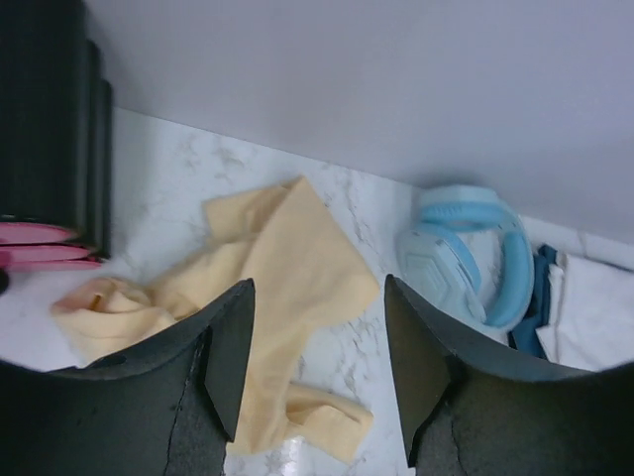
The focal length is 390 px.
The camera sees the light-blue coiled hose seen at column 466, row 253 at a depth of 18 inches.
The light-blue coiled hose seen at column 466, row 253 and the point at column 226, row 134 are 13 inches apart.
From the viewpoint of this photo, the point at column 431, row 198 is 19 inches away.
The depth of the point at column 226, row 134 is 19 inches.
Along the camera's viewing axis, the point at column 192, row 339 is 3 inches out.
